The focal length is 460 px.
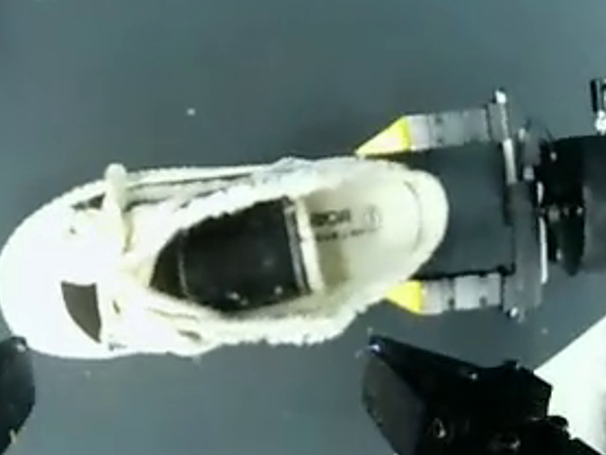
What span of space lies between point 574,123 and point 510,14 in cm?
11.9

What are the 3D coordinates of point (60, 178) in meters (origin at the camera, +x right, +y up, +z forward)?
(-0.147, 0.029, 0.253)

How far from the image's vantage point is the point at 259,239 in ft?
0.736

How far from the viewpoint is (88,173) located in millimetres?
258

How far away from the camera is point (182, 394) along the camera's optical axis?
0.277 metres

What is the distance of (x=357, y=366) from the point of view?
31.3cm

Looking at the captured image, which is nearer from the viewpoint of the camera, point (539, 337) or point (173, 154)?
point (173, 154)

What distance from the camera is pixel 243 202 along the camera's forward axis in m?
0.201

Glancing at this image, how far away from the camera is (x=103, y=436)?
0.262 m

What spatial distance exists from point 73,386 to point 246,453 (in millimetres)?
125

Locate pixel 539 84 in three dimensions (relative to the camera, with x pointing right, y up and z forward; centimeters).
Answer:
(22.4, 12.1, 37.2)

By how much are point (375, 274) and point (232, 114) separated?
134mm

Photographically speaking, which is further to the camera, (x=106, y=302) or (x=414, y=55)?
(x=414, y=55)

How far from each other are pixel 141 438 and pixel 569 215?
28.5 centimetres

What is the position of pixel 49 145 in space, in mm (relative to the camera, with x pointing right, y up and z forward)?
(-155, 50, 251)

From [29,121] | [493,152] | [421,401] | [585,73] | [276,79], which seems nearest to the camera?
[421,401]

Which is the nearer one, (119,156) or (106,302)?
(106,302)

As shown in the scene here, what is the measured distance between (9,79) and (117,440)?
25.0cm

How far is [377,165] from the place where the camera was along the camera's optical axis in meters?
0.277

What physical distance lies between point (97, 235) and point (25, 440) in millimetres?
176

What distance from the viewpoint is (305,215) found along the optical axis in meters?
0.232

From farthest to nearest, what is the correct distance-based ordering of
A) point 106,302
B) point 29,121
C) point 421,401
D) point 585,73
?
1. point 585,73
2. point 29,121
3. point 106,302
4. point 421,401

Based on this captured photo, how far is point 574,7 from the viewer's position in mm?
401
